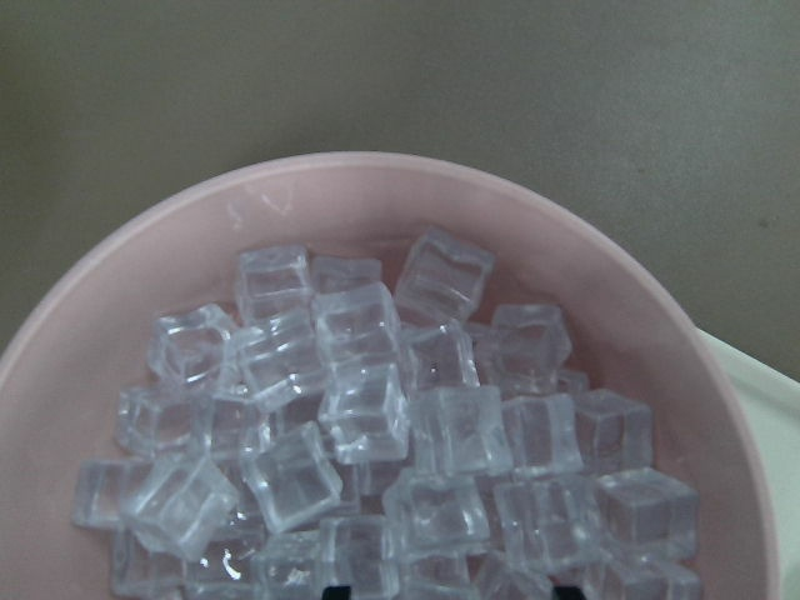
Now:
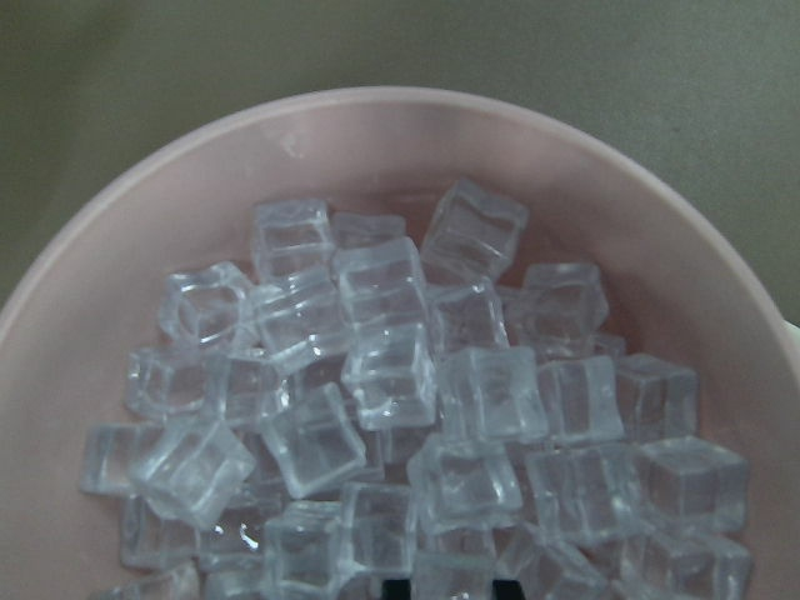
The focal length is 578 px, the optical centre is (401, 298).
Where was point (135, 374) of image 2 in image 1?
[125, 411]
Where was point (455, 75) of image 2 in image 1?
[432, 119]
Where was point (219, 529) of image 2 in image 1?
[204, 561]
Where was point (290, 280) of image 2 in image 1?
[272, 323]
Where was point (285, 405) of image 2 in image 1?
[267, 439]
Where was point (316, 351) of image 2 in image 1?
[297, 390]
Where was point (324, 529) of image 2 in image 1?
[308, 556]
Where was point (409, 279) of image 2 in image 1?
[381, 324]
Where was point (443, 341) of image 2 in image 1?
[415, 379]
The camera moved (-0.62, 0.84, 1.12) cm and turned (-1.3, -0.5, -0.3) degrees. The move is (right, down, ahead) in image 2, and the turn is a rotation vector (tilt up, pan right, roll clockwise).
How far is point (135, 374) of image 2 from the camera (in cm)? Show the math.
Match in image 1: (125, 411)
Lens distortion: small
With the camera's turn undone = (125, 411) rotated by (1.3, 0.5, 0.3) degrees = (132, 396)
Shift in y = 396 - 374 = 22 px
Pixels from centre = 396 - 298 = 98 px
Depth = (focal length × move down - pixels from centre × move ahead) / shift = (578 × 0.84 - 98 × 1.12) / 22 = (485.52 - 109.76) / 22 = 375.76 / 22 = 17.1 cm
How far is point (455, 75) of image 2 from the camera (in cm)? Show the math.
Match in image 1: (432, 119)
Lens distortion: small
With the camera's turn undone = (432, 119) rotated by (1.3, 0.5, 0.3) degrees = (438, 105)
Shift in y = 105 - 75 = 30 px
Pixels from centre = 105 - 298 = -193 px
Depth = (focal length × move down - pixels from centre × move ahead) / shift = (578 × 0.84 - (-193) × 1.12) / 30 = (485.52 - (-216.16)) / 30 = 701.68 / 30 = 23.4 cm
